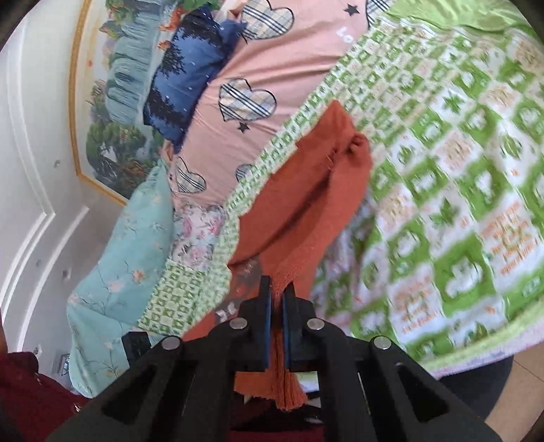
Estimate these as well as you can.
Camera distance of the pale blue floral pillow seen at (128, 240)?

approx. 0.859 m

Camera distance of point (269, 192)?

approx. 0.632 m

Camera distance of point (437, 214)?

approx. 0.136 m

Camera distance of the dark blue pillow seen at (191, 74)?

approx. 0.622 m

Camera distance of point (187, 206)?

approx. 1.081 m

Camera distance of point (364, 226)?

approx. 0.215 m

